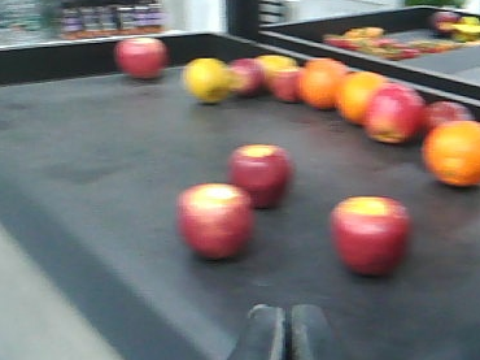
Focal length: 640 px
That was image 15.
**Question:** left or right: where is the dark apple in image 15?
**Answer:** Right.

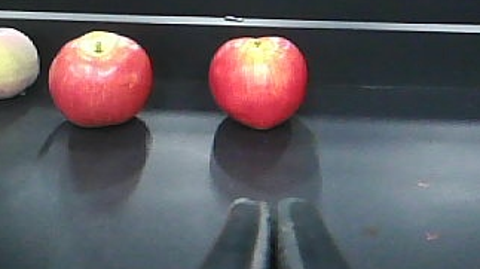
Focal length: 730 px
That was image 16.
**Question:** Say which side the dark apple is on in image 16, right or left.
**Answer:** Left.

